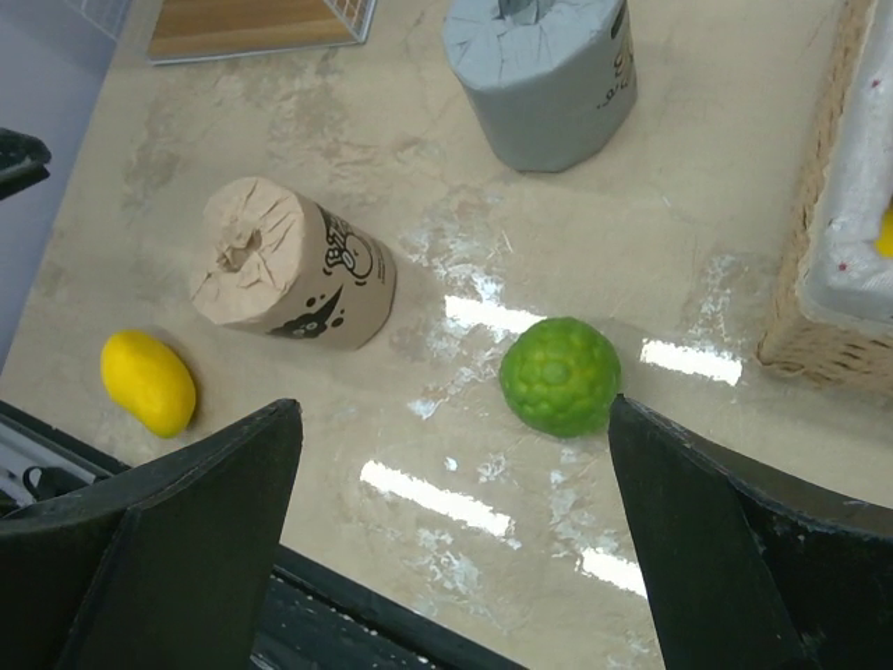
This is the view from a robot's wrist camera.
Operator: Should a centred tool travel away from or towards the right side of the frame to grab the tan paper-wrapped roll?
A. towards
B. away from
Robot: B
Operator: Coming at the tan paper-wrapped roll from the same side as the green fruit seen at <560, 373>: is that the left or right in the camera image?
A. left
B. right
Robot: B
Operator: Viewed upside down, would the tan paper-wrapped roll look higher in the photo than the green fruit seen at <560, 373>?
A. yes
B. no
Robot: B
